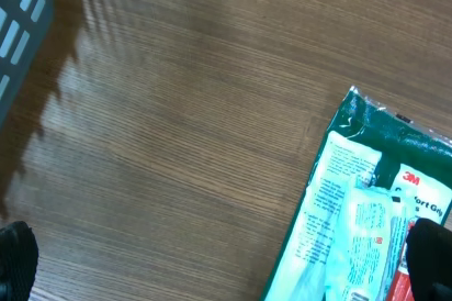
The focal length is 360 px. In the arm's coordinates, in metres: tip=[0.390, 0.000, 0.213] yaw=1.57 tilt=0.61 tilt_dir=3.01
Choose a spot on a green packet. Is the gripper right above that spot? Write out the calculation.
Green packet: pixel (381, 153)
Spot straight below the gripper: (197, 189)
Offset right in the picture ≈ 0.166 m
Offset up in the picture ≈ 0.033 m
Picture right, in the arm's axes = (cos(yaw), sin(yaw)) = (cos(1.57), sin(1.57)) = (0.001, 1.000)
Picture up, in the arm's axes = (-sin(yaw), cos(yaw)) = (-1.000, 0.001)
Move = offset right * picture right + offset up * picture up = 0.166 * (0.001, 1.000) + 0.033 * (-1.000, 0.001) = (-0.033, 0.166) m
New position = tip + move = (0.390, 0.000) + (-0.033, 0.166) = (0.357, 0.166) m
Distance to move = sqrt((-0.033)^2 + 0.166^2) = 0.169 m
Lined up (within 0.02 m)? 0.169 >= 0.02, so no
